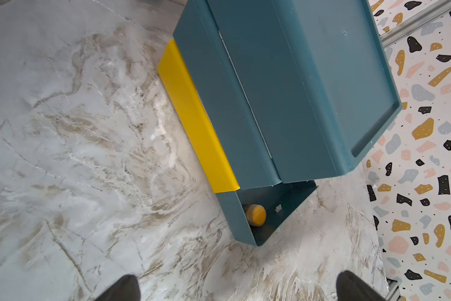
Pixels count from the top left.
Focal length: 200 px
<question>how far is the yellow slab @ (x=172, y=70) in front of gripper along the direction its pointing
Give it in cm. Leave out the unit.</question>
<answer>23.6</answer>
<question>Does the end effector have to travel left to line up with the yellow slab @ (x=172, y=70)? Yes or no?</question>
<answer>Yes</answer>
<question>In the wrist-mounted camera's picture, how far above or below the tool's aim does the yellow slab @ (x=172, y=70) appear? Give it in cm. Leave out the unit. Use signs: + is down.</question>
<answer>-7.4</answer>
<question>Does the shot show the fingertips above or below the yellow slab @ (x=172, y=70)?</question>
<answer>Below</answer>
